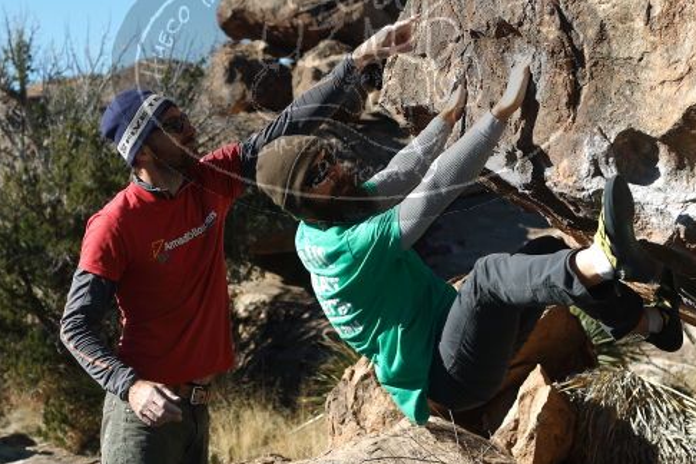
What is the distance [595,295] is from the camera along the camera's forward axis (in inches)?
165

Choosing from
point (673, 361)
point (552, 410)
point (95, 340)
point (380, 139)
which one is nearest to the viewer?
point (95, 340)

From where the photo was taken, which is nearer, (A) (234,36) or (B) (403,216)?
(B) (403,216)

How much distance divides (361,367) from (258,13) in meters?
8.86

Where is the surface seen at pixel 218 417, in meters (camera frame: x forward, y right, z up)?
(11.08, -1.16, -1.66)

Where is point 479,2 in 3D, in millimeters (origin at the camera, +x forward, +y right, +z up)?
(5207, 556, 975)

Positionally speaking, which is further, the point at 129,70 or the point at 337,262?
the point at 129,70

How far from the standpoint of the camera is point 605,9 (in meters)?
4.78

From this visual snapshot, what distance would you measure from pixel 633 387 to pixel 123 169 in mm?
7115

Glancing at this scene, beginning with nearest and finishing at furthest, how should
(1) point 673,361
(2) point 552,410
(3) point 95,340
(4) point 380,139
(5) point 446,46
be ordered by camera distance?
(3) point 95,340
(5) point 446,46
(2) point 552,410
(1) point 673,361
(4) point 380,139

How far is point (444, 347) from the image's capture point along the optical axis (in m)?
4.82

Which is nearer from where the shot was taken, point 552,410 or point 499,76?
point 499,76

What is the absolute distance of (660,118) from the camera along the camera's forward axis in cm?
459

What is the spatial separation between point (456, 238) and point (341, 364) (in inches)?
174

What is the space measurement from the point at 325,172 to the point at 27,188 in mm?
8976

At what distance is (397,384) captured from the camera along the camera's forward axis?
5.00 metres

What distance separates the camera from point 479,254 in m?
14.0

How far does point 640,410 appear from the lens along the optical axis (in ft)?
23.0

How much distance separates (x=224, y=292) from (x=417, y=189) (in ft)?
2.99

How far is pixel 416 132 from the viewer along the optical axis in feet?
19.7

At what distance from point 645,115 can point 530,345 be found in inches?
124

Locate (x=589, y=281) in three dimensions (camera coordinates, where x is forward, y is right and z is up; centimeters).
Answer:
(418, 82, -17)

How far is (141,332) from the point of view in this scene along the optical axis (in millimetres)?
4714
